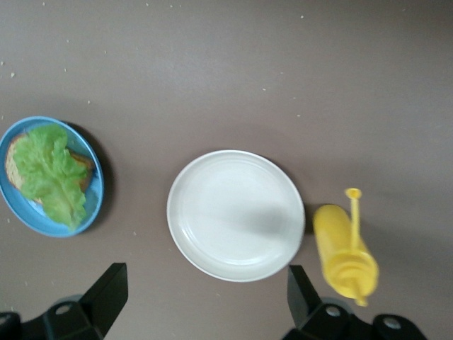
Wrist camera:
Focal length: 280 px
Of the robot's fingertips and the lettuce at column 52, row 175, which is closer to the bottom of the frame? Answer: The robot's fingertips.
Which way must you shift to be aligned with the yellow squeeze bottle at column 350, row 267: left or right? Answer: Right.
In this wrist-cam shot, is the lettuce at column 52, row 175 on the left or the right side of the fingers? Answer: Left.
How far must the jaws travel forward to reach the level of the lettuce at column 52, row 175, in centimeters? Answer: 26.7 cm.
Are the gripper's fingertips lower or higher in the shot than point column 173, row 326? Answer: Higher.
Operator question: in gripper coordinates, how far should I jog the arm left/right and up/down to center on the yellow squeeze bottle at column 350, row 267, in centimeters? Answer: Right: 12.1 cm, then down: 3.6 cm.
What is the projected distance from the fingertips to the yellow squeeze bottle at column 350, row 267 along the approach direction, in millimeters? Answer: 76 mm.
